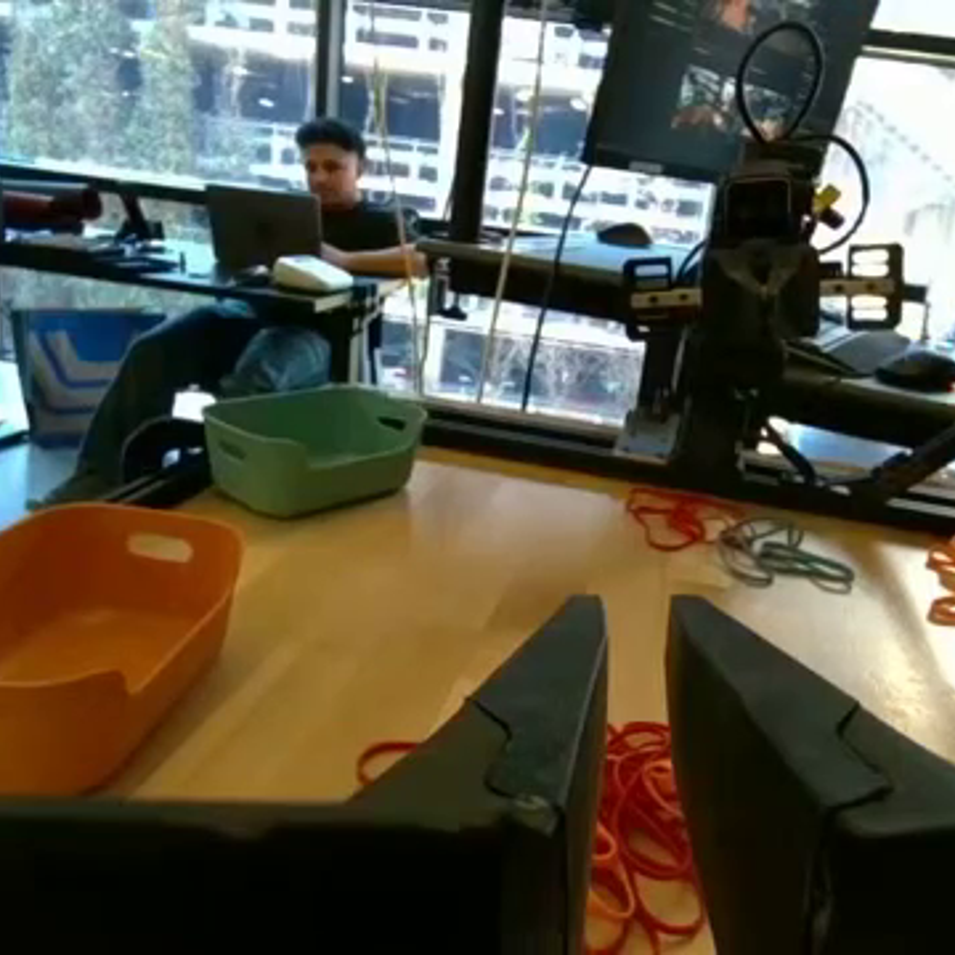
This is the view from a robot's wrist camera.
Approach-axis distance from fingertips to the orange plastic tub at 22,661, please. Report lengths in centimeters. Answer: 24.0 cm
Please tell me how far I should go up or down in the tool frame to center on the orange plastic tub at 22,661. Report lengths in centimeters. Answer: down by 15.2 cm
